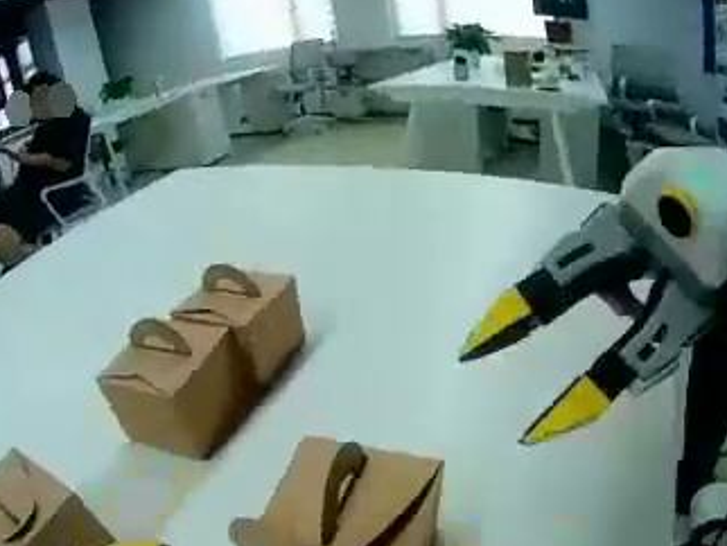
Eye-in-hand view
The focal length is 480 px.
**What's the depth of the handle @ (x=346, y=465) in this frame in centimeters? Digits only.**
26.3

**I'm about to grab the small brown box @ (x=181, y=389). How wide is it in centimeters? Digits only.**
12.6

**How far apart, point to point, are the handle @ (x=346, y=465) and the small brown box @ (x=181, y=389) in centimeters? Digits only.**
17.2

